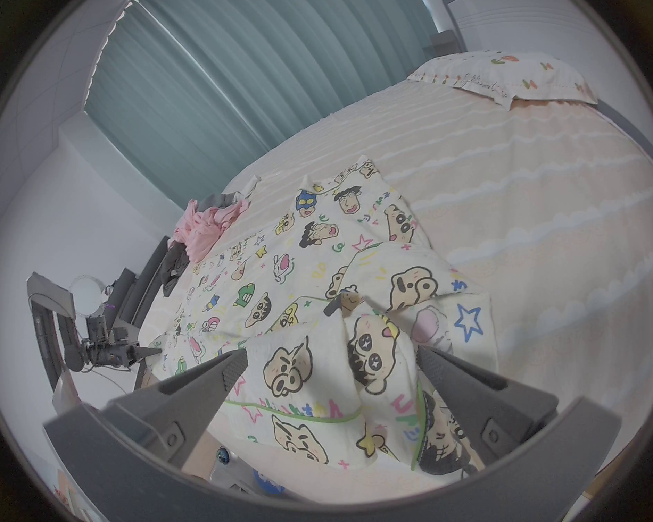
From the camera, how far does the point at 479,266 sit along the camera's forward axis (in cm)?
12.1

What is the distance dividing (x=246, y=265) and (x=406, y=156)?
33.4 cm

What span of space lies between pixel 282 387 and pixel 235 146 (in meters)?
1.94

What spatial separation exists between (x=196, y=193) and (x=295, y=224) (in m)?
2.37

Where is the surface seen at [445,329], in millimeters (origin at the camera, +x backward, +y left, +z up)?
(-106, -82, -47)

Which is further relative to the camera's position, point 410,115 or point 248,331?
point 410,115

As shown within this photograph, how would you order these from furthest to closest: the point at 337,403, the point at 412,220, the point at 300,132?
1. the point at 300,132
2. the point at 412,220
3. the point at 337,403

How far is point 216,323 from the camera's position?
0.869 ft

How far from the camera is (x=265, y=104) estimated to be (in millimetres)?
1114

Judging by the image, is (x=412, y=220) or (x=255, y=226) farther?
(x=255, y=226)

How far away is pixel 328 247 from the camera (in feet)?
0.74

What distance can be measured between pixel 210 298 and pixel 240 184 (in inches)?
34.46

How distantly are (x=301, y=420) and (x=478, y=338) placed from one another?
0.13 metres

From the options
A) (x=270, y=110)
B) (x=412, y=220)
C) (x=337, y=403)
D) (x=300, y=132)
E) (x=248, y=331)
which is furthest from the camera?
(x=270, y=110)

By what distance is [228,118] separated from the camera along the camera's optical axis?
1193 mm

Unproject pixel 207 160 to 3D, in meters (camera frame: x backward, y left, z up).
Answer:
(-1.518, 1.238, 1.053)

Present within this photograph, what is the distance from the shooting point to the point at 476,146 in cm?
18.5

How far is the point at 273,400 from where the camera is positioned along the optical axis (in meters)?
0.11

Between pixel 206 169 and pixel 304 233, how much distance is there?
2.08m

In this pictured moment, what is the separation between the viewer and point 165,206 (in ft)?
6.11

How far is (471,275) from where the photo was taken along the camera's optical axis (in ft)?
0.40

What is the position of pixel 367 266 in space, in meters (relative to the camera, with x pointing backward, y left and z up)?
(-0.161, -0.037, -0.005)

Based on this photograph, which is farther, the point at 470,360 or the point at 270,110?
the point at 270,110
